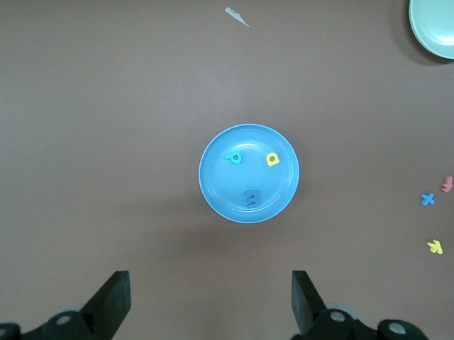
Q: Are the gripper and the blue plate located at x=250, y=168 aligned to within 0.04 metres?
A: No.
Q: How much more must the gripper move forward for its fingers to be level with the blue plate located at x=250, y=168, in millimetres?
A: About 395 millimetres.
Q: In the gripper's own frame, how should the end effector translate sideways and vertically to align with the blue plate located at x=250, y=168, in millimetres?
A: Right by 51 millimetres, then up by 38 millimetres.
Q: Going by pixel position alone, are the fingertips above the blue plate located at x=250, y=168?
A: No.
